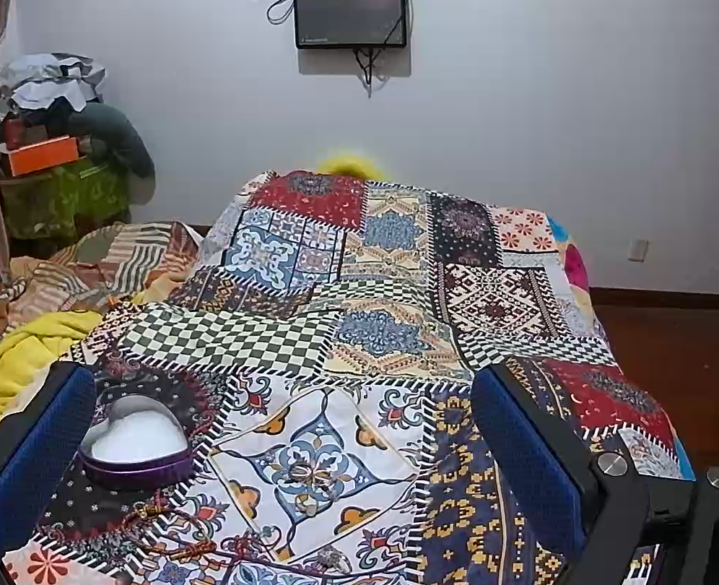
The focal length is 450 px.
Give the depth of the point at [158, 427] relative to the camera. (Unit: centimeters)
37.1 cm.
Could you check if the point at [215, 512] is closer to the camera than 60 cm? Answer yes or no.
Yes.
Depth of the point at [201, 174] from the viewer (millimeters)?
1746 mm.
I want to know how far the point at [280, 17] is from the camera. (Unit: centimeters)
140.4 cm.
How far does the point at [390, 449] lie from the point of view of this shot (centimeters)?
39.5 cm.
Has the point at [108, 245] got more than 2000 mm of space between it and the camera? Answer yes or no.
No.
